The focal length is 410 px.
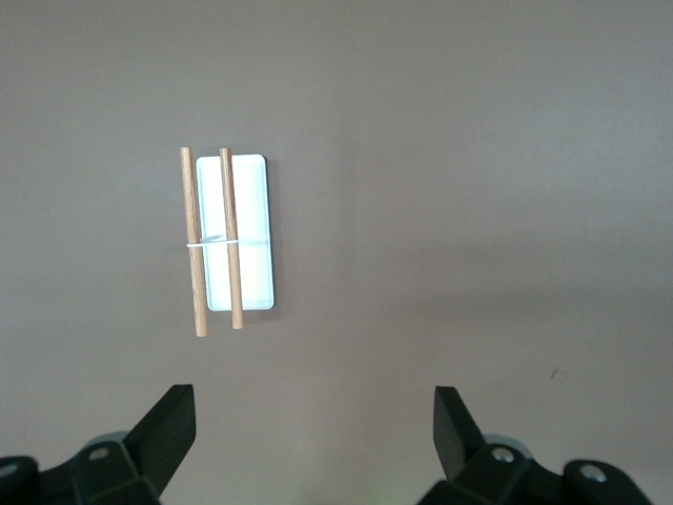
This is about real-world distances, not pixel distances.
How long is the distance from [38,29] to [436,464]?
3.067 ft

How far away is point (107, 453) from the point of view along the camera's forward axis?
0.347 feet

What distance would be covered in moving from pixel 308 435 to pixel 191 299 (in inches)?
11.77

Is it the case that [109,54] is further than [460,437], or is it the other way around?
[109,54]

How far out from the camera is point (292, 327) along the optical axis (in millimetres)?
662

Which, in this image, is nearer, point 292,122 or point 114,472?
point 114,472

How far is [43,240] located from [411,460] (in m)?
0.708

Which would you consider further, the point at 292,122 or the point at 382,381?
the point at 382,381

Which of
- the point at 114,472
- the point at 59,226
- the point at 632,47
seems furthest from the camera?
the point at 59,226

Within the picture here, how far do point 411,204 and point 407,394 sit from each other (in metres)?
0.309

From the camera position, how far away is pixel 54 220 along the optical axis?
65.2cm

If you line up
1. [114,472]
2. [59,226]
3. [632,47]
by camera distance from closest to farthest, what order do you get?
[114,472] → [632,47] → [59,226]

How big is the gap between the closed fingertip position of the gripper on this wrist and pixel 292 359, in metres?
0.520

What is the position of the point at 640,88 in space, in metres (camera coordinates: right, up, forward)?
(0.447, 0.249, 0.600)

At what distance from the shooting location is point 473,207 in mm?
629

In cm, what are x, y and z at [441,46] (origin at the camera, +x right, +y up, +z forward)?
(15.0, 31.2, 60.1)

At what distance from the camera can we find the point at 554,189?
622 millimetres

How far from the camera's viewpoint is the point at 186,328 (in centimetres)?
66.8

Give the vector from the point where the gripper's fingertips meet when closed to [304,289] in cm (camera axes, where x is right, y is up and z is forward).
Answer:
(-4.6, 1.0, 48.9)

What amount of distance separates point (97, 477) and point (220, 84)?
0.621 metres

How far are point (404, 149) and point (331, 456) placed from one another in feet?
1.697

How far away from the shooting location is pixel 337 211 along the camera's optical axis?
63.6 cm

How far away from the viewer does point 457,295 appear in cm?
64.7

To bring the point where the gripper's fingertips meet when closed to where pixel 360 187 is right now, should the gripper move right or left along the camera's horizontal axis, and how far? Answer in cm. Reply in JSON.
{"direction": "right", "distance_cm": 4.2}

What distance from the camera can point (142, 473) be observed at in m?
0.115

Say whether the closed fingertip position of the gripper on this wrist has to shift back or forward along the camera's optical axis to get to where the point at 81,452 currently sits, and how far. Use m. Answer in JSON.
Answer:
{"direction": "back", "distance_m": 0.058}

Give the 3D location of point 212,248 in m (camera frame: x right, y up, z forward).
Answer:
(-0.200, 0.013, 0.642)
